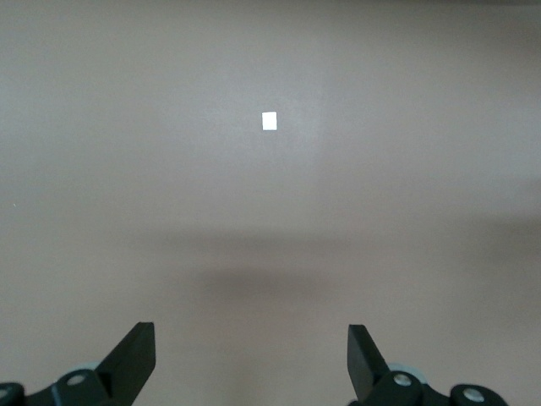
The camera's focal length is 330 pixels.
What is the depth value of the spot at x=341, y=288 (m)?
0.623 m
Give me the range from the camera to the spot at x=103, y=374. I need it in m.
0.113 m
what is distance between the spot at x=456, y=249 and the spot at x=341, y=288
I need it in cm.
22.9 cm
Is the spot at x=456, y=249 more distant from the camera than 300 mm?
yep
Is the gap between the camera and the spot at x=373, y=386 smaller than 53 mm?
nope
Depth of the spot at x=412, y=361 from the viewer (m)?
0.648 m
